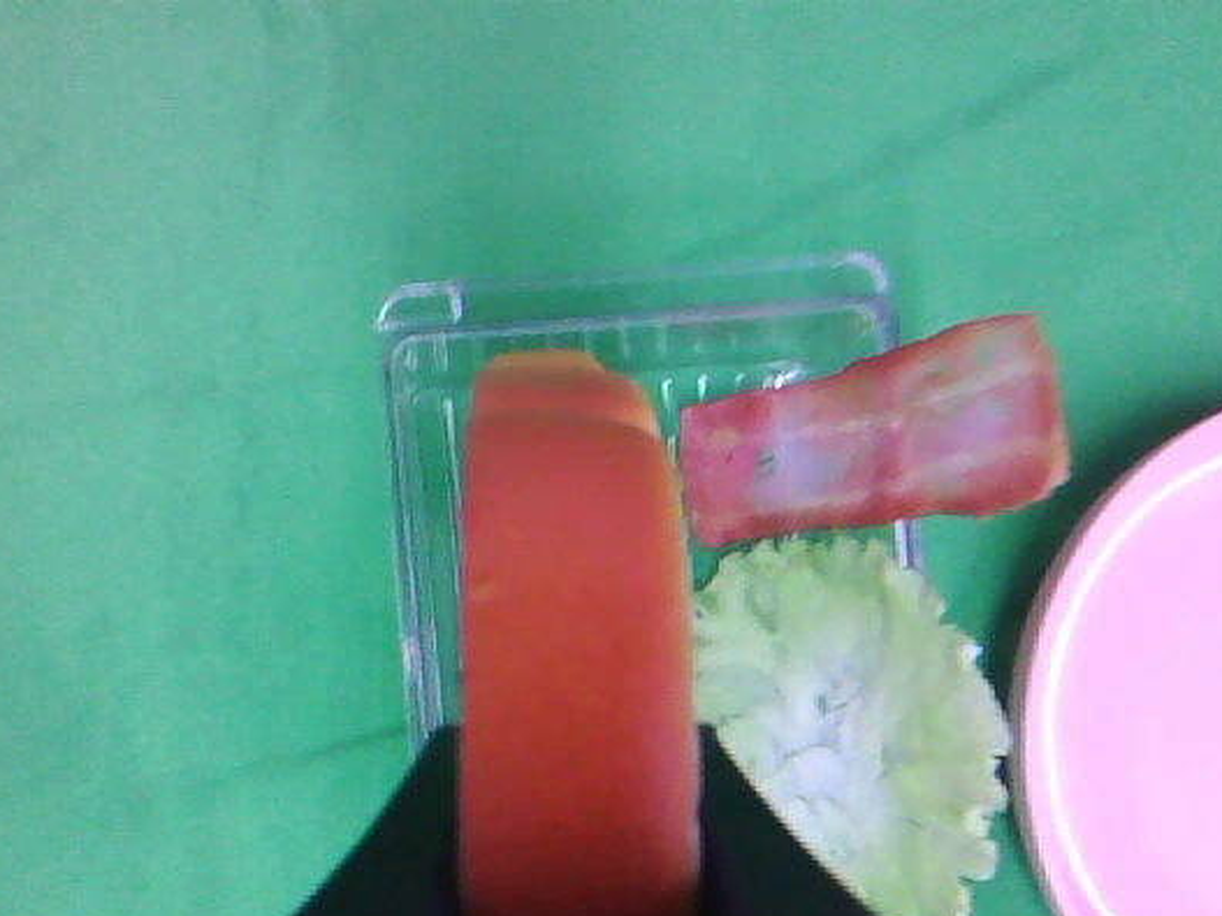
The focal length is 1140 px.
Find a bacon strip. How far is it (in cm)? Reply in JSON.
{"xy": [942, 423], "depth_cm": 27.3}
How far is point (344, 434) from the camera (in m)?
0.321
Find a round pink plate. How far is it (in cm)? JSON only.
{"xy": [1162, 671], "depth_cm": 34.2}
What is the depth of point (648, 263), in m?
0.334
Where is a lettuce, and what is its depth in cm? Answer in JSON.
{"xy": [854, 706], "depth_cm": 31.1}
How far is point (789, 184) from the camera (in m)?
0.340
